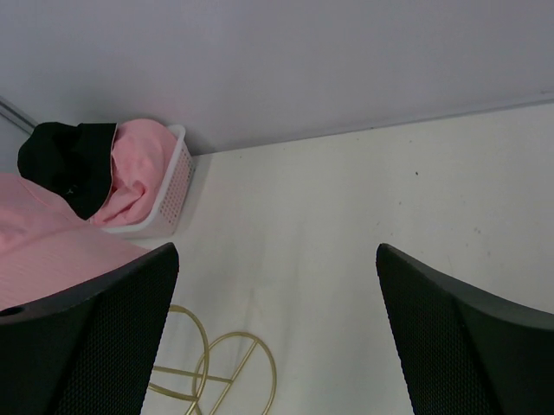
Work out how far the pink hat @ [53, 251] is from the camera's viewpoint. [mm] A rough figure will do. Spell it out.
Two hundred forty millimetres
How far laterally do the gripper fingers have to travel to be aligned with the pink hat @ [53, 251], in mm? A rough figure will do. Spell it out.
One hundred sixty-two millimetres left
